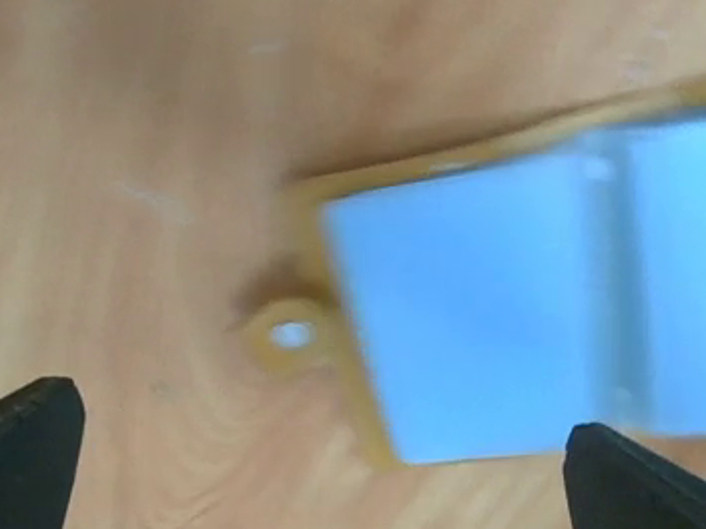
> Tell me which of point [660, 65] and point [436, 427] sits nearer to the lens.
Point [660, 65].
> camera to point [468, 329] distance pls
About 238 millimeters.
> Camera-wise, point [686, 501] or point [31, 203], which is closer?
Point [686, 501].
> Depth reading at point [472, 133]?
About 218 millimeters.
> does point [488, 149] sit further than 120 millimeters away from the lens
Yes.
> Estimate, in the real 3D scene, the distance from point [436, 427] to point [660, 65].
About 116 millimeters.
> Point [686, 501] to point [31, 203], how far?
About 188 millimeters.
